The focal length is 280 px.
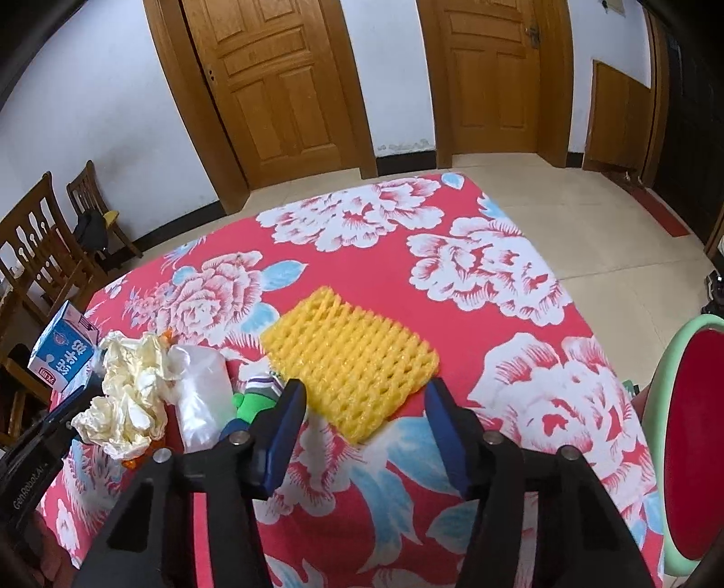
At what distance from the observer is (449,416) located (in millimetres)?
85

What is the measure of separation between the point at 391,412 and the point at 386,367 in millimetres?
21

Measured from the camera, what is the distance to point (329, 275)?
193 millimetres

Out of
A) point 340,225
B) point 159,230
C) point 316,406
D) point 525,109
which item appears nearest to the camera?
point 316,406

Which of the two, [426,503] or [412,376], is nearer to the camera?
[426,503]

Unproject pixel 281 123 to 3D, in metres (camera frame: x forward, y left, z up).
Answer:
(1.364, 0.504, 1.176)

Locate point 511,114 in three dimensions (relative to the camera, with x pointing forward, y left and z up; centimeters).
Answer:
(130.1, -99.3, 134.4)

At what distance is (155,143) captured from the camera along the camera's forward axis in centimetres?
107.3

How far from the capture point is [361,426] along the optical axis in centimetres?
11.3

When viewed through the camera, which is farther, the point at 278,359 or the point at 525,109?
the point at 525,109

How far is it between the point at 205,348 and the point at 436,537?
0.153 m

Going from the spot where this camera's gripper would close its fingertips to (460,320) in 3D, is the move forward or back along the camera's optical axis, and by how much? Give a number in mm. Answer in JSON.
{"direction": "forward", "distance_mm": 20}

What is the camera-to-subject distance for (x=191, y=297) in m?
0.213

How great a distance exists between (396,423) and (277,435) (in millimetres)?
62

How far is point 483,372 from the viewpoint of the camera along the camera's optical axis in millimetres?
128

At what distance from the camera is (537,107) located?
1225 millimetres

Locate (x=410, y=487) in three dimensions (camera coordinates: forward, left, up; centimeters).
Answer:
(10.1, -2.0, -7.4)

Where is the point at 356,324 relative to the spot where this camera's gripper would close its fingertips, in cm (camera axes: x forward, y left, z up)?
(1.2, 0.4, 3.1)

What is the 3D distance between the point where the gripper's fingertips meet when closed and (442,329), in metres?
0.055

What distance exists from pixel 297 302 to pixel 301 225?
0.320 feet

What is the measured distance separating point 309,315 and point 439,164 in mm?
1631

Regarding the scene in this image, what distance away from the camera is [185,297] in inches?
8.48

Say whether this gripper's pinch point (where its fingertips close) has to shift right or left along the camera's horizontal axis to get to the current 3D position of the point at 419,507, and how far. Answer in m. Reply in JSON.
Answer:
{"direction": "right", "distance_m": 0.022}

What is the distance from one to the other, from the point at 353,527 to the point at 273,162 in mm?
1939

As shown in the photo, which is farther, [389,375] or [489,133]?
[489,133]

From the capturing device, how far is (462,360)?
0.134 m

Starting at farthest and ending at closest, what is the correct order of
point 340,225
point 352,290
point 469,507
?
point 340,225 → point 352,290 → point 469,507
